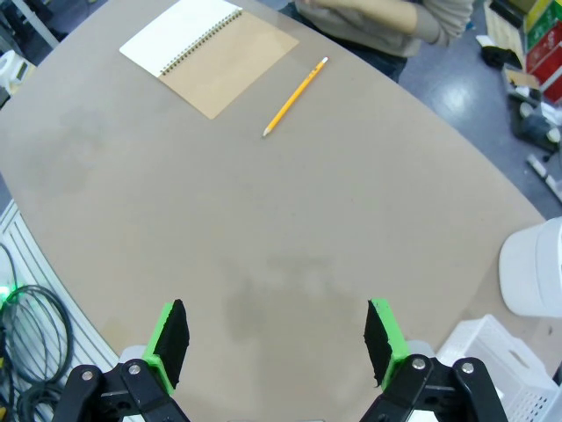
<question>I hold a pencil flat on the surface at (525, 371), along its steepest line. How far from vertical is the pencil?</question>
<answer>6°</answer>
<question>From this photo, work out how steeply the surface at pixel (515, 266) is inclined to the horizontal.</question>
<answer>88°</answer>
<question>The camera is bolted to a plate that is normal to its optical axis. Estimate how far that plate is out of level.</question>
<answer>14°</answer>
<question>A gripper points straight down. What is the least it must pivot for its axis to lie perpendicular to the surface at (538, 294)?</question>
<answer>89°</answer>
